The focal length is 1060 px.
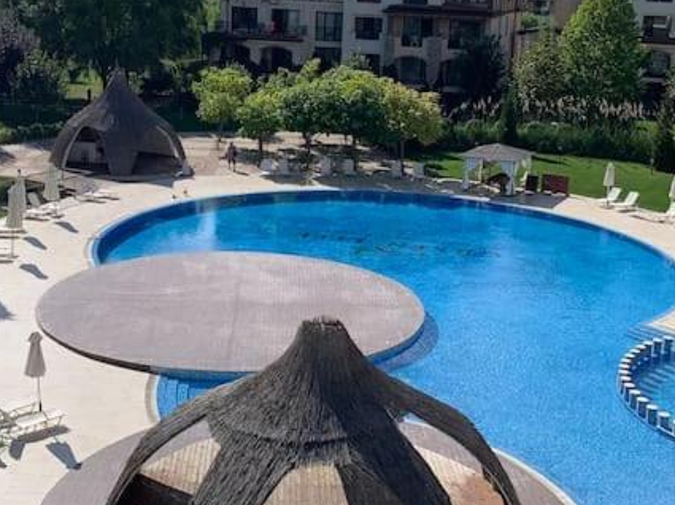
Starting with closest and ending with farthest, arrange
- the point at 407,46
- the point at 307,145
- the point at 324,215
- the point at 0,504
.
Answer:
1. the point at 0,504
2. the point at 324,215
3. the point at 307,145
4. the point at 407,46

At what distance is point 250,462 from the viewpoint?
14690mm

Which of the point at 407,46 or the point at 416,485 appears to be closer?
the point at 416,485

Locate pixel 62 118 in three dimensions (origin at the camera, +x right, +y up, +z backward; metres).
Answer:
(-13.87, 6.79, -53.23)

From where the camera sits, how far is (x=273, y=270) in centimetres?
3160

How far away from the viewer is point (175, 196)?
132 ft

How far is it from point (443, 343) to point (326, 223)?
497 inches

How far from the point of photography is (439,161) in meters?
48.3

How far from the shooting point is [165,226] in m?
37.5

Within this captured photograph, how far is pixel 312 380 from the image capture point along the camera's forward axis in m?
15.3

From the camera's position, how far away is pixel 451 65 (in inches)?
2288

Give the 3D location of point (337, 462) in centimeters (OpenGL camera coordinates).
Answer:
(0, -283, -1462)

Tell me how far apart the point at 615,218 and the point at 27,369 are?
25258 mm

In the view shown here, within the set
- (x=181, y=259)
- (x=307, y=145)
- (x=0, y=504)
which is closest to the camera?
(x=0, y=504)

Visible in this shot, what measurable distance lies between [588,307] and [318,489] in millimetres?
15046

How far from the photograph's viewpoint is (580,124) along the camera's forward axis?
53088mm

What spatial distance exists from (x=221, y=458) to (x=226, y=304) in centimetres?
1339

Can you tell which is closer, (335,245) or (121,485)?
(121,485)

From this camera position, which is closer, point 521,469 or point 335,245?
point 521,469

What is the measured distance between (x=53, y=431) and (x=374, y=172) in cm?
2729

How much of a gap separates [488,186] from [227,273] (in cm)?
1592

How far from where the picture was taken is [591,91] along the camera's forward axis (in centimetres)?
5241

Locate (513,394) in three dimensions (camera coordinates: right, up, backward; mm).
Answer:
(3927, -3145, -23970)
